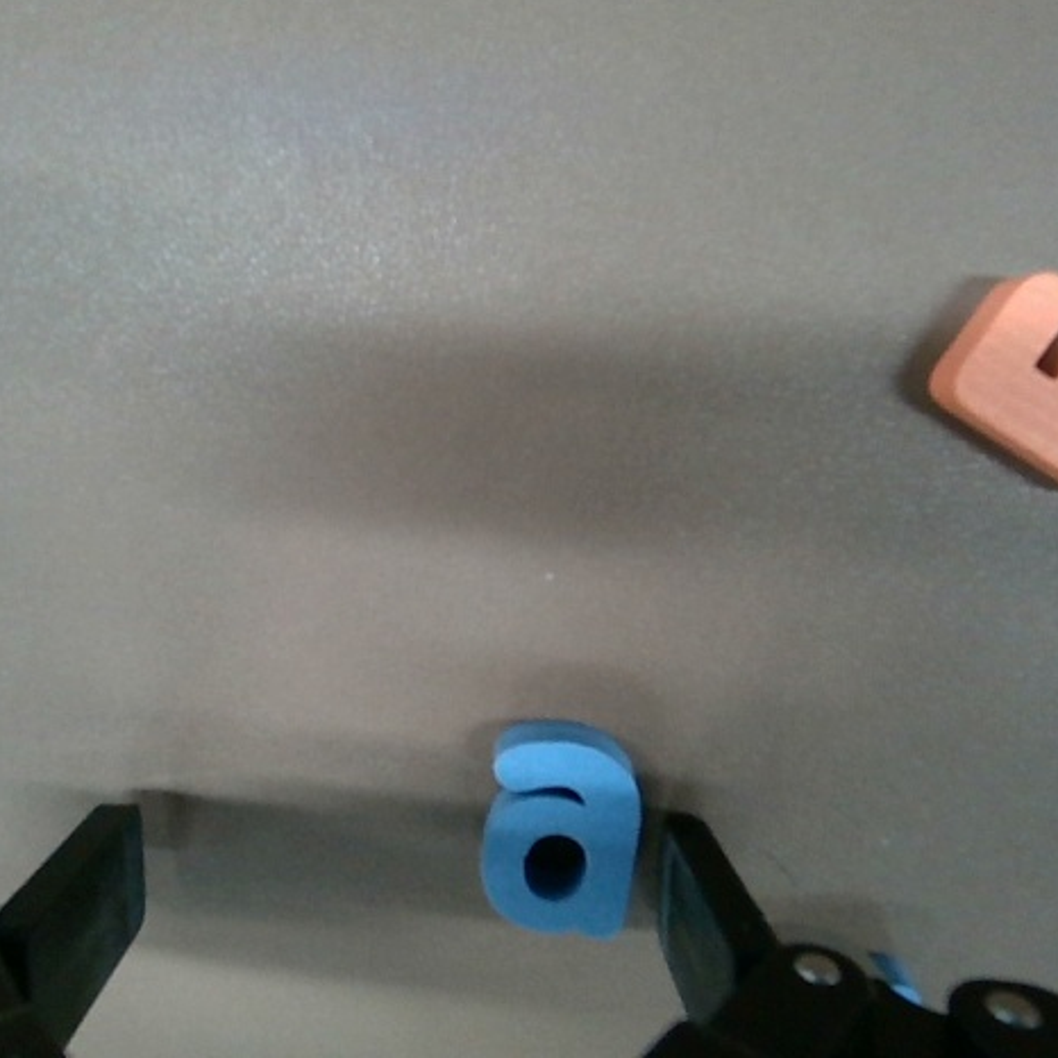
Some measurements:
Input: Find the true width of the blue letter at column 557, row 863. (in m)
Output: 0.02 m wide.
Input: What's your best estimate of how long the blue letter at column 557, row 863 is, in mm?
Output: It's 34 mm long.
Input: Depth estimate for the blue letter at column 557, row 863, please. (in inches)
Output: It's roughly 6 in from the lens.
